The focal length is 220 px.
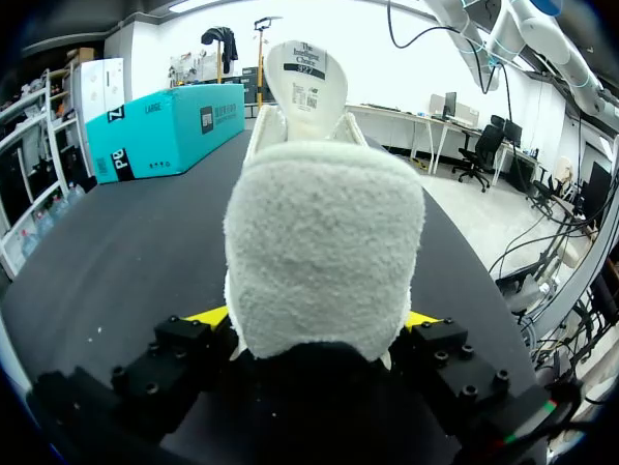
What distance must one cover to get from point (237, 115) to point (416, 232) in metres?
0.65

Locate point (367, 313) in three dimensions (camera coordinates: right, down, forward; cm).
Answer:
(1.6, 2.2, 5.6)

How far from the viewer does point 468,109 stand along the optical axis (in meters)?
2.33

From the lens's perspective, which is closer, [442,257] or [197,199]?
[442,257]

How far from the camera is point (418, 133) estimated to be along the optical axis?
283.7 centimetres

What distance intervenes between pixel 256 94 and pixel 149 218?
8.667ft

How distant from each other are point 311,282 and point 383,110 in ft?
9.06

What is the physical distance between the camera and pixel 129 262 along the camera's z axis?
0.527 feet

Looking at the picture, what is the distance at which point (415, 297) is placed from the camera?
0.485ft

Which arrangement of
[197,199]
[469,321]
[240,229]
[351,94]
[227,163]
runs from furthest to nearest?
[351,94], [227,163], [197,199], [469,321], [240,229]

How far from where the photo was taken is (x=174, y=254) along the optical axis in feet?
0.58

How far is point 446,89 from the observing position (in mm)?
2313

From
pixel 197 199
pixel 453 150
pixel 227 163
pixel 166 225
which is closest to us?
pixel 166 225

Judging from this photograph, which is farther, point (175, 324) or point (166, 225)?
point (166, 225)

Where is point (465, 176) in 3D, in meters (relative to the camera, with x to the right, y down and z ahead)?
(2.302, -0.822, 2.547)

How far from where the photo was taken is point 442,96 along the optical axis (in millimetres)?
2374

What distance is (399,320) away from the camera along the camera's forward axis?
63 millimetres

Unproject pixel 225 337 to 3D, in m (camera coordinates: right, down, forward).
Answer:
(-0.036, 0.045, 0.081)

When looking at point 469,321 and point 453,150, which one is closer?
point 469,321

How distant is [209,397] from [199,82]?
127.18 inches

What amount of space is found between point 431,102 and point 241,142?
332.5cm

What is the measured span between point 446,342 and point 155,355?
10.4cm

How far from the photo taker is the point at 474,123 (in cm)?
245.1
